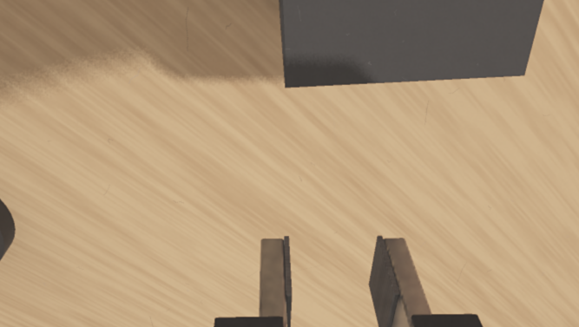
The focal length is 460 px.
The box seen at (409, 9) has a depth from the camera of 0.164 m.
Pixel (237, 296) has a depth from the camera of 0.397 m.
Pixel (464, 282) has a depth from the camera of 0.399 m.
